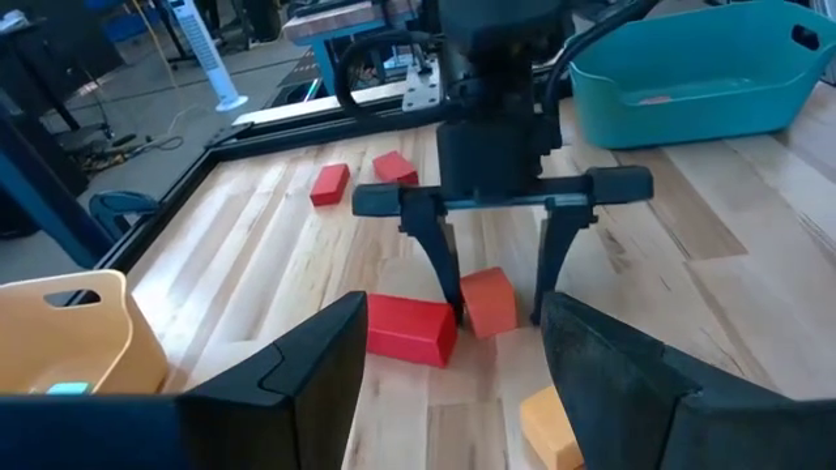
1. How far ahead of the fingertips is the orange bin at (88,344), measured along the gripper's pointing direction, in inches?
7.2 inches.
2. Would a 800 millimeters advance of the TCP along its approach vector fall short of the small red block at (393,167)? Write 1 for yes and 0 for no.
0
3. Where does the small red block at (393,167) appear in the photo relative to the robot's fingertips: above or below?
Above.
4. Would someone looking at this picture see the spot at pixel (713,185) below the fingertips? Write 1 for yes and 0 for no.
0.
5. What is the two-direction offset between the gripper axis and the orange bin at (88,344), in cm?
27.1 centimeters to the left, then 13.4 centimeters down.
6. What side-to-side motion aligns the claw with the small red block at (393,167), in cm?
4.0 centimeters to the left.
